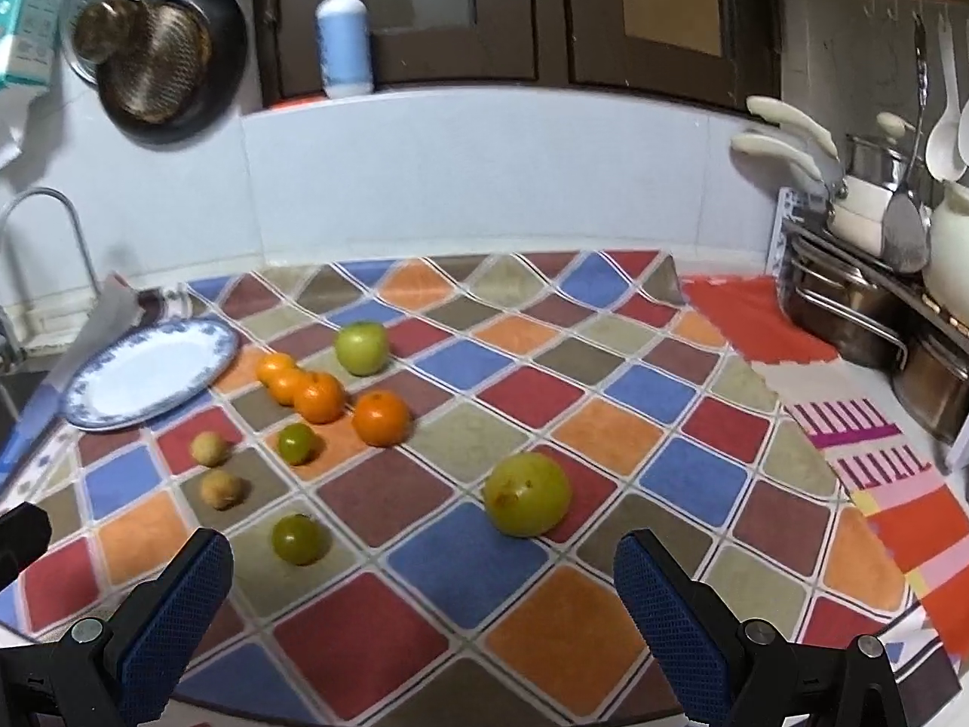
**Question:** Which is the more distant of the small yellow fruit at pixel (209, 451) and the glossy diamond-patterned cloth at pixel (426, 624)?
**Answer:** The small yellow fruit.

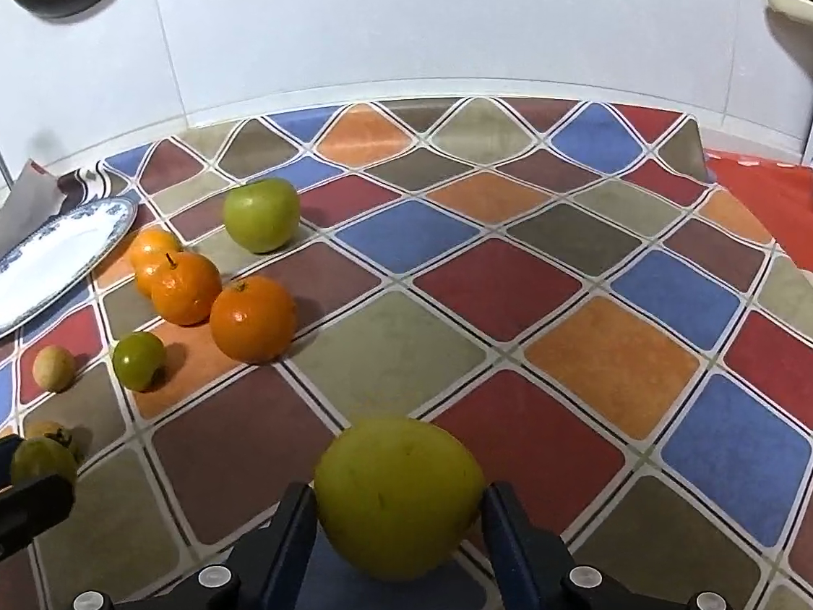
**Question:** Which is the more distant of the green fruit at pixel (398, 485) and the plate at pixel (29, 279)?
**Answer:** The plate.

